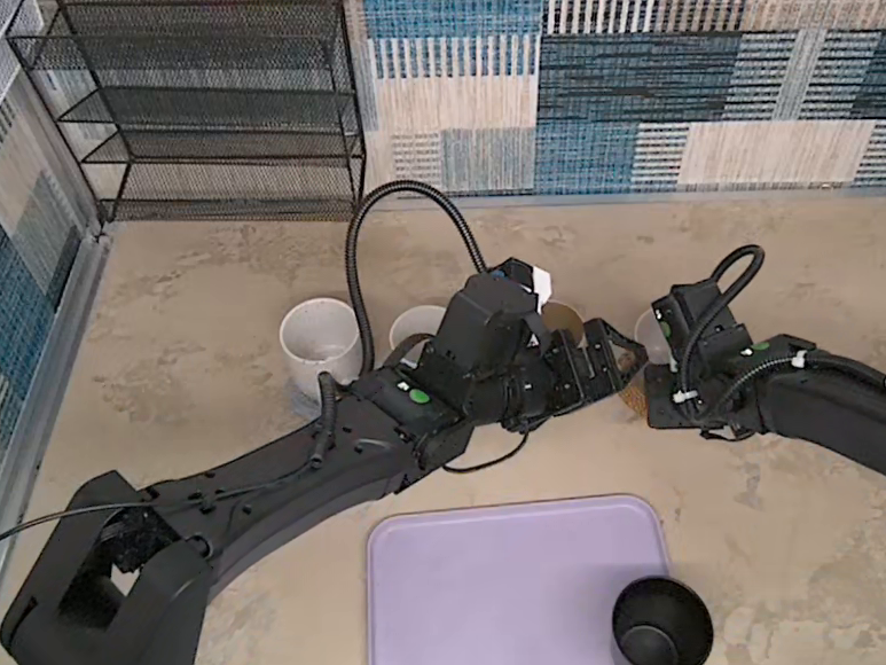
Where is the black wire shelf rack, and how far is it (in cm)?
(178, 91), 111.5 cm
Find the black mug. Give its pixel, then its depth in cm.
(663, 628), 83.8 cm
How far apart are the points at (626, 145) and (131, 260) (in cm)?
69.6
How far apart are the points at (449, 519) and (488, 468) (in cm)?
22.5
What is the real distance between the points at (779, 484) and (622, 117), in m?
0.511
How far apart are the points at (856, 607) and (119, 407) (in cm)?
83.6
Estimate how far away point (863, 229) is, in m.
1.192
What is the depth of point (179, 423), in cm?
101.4
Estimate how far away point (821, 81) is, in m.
1.128
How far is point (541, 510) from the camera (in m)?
0.940
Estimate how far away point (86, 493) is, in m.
0.476
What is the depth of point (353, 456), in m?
0.568
